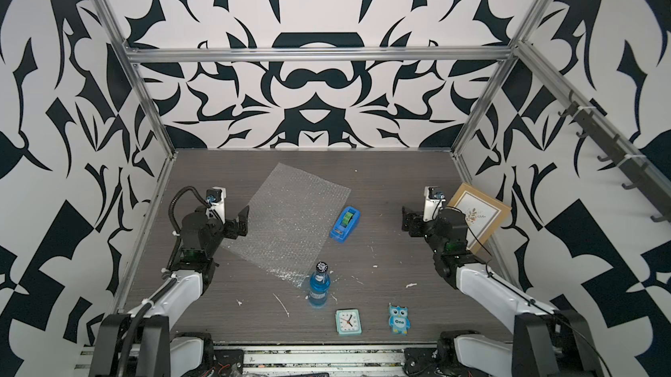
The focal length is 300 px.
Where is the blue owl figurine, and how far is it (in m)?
(400, 322), 0.810 m
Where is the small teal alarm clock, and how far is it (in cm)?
(348, 322), 80.2 cm
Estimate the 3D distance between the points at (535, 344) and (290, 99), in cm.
92.6
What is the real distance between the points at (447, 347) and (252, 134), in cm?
93.4
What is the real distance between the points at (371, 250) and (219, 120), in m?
0.726
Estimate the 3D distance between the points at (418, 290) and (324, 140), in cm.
65.3
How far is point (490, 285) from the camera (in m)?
0.547
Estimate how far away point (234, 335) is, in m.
0.809
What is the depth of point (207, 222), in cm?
67.3
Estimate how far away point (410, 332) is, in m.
0.796
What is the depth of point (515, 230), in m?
0.951
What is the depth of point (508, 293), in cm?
51.6
